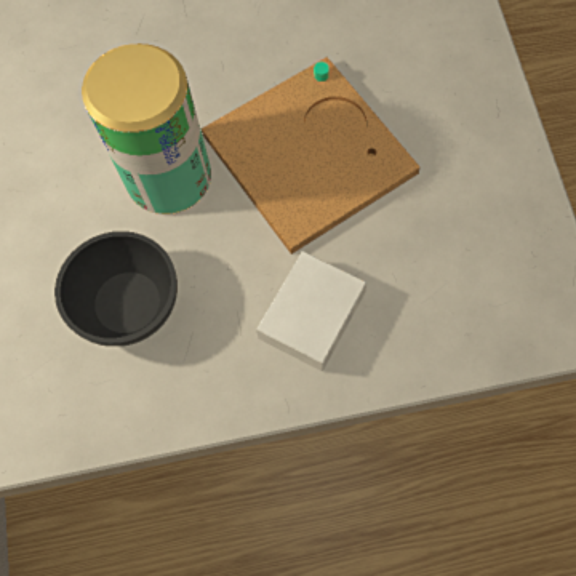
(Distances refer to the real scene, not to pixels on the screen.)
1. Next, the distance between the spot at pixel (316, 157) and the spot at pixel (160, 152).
134 millimetres
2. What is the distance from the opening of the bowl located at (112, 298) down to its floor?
33 millimetres
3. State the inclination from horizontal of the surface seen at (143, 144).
90 deg
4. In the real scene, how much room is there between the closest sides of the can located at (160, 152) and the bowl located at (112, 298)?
31 millimetres
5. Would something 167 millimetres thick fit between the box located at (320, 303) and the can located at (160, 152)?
no
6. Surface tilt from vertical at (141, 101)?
90 deg
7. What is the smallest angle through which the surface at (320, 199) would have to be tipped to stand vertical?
90 deg
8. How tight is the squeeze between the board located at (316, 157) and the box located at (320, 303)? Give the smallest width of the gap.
11 millimetres
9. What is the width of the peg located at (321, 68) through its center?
12 millimetres
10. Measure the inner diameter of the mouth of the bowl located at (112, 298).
75 millimetres
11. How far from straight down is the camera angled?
21 deg
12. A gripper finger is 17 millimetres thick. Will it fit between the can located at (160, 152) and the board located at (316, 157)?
no
